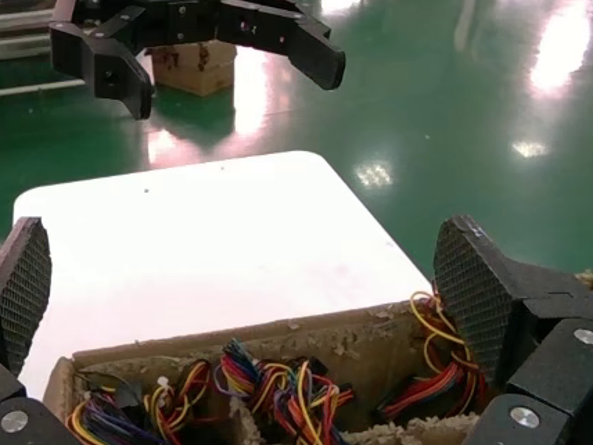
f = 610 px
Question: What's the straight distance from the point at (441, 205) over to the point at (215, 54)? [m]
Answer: 1.148 metres

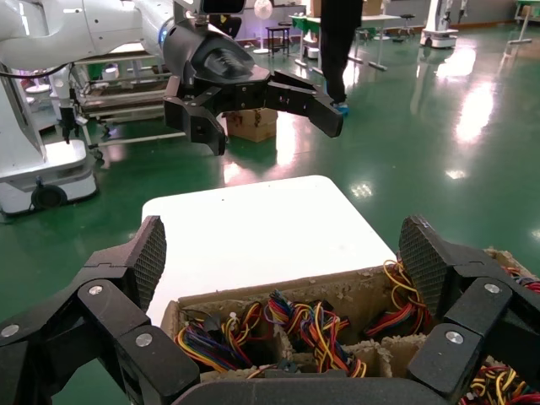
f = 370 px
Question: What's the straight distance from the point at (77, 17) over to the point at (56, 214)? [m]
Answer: 1.671 metres

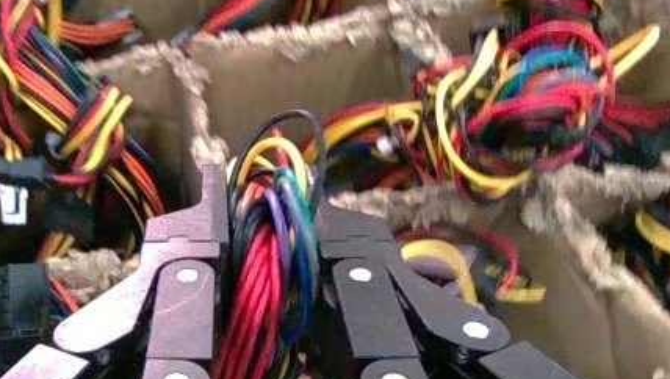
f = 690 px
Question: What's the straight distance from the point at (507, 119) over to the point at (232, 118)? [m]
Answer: 0.100 metres

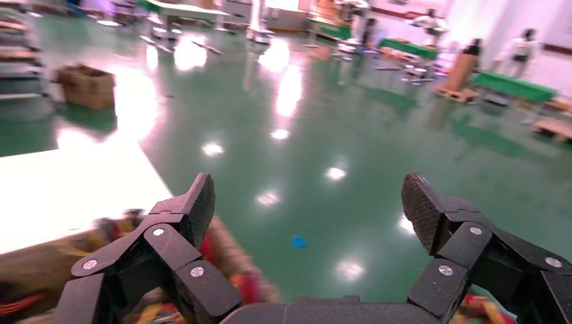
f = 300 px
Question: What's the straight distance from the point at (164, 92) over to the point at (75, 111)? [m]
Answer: 0.729 metres

